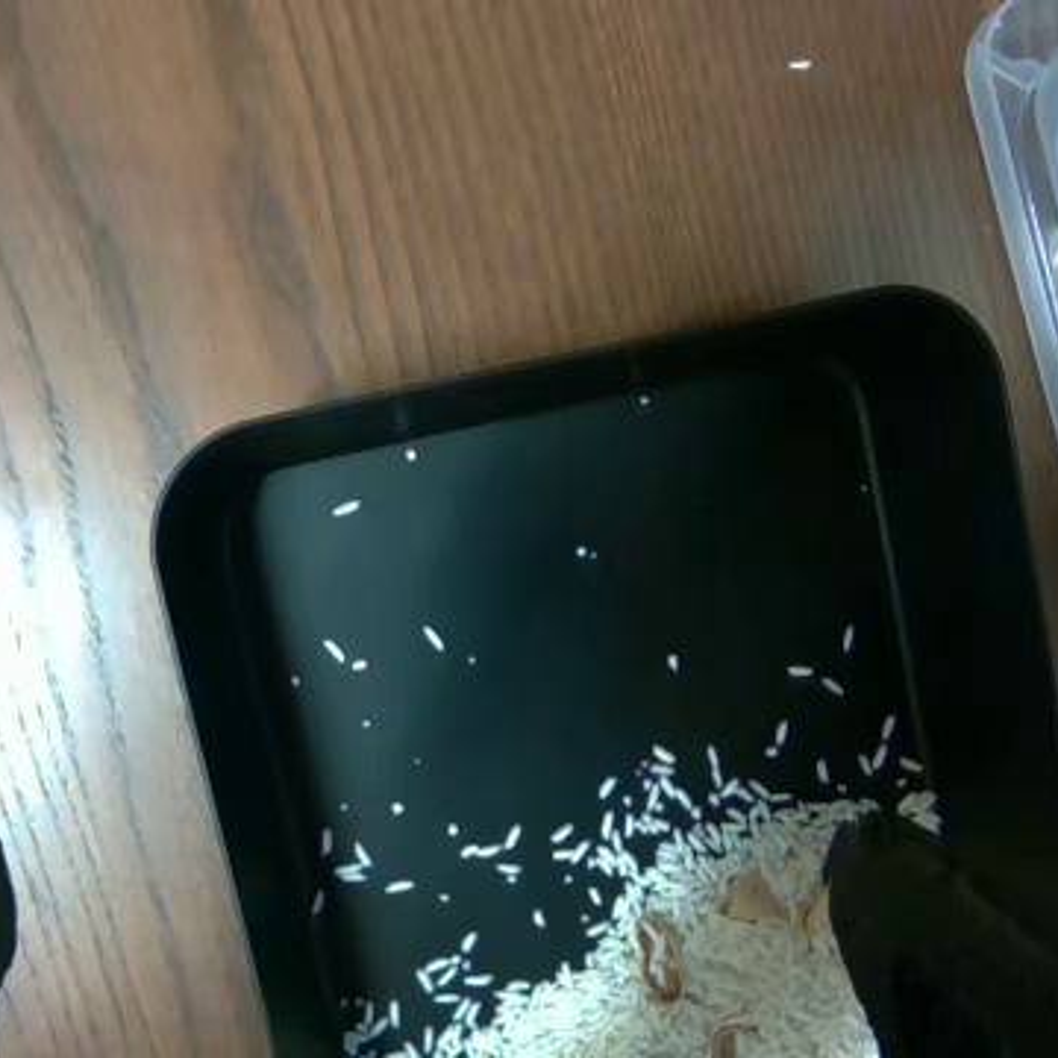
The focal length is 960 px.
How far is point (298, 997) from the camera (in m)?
0.230
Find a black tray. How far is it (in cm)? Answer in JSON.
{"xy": [765, 459], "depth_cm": 24.5}
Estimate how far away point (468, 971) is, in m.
0.245
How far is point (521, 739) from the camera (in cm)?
24.3
